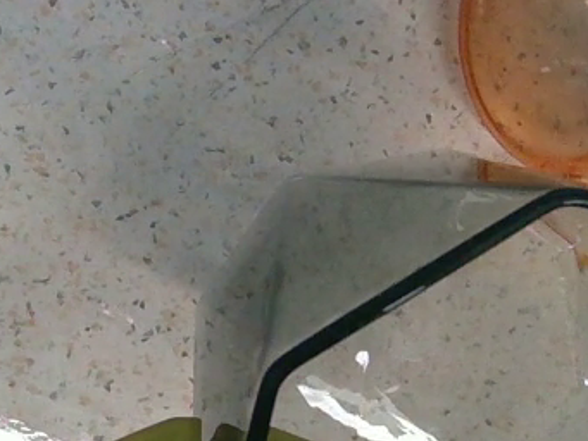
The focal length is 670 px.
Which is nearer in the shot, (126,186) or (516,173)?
(126,186)

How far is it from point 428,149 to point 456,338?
6.9 cm

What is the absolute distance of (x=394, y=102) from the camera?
0.775 ft

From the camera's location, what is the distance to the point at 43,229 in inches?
7.70

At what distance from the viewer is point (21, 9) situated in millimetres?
188

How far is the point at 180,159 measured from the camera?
0.688 feet

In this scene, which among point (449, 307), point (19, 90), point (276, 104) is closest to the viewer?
point (19, 90)

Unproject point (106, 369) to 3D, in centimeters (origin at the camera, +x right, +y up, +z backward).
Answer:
(-5.9, -4.7, -20.6)

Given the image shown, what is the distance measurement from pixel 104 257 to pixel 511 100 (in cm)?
15.5

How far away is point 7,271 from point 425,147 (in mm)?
146

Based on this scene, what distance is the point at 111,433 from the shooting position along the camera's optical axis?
20.8 centimetres

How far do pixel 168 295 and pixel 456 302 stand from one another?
0.10 metres

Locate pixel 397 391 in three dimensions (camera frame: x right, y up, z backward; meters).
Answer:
(0.036, -0.061, -0.245)

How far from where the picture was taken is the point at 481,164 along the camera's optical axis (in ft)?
0.82

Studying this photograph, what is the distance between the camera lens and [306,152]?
0.740ft

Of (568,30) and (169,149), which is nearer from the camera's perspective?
(169,149)

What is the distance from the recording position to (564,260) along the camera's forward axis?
0.861 feet
